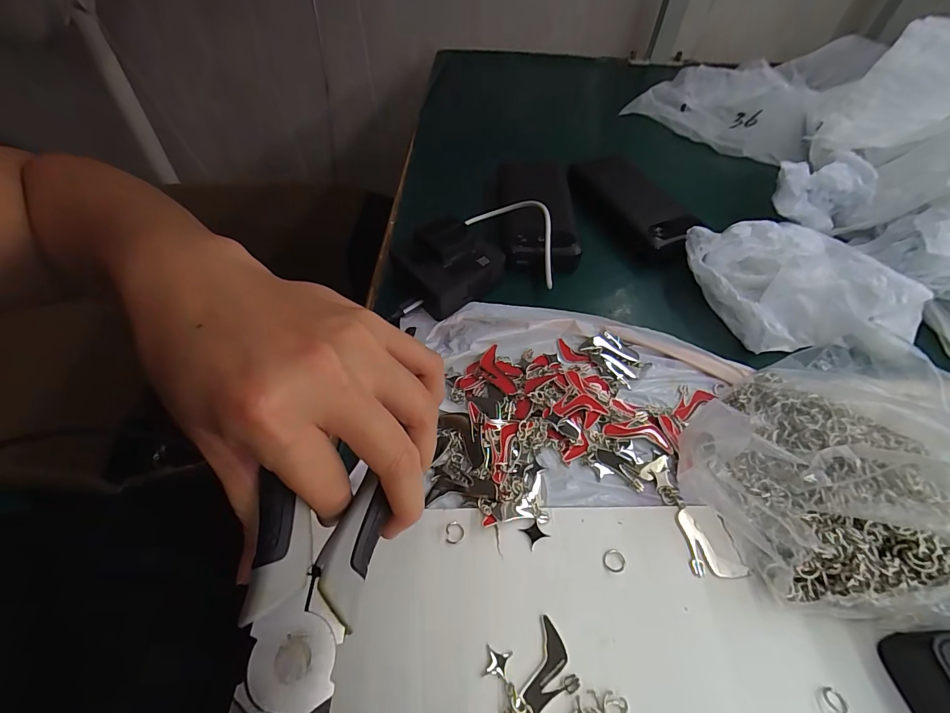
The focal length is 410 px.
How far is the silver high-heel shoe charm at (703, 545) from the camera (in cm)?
25.2
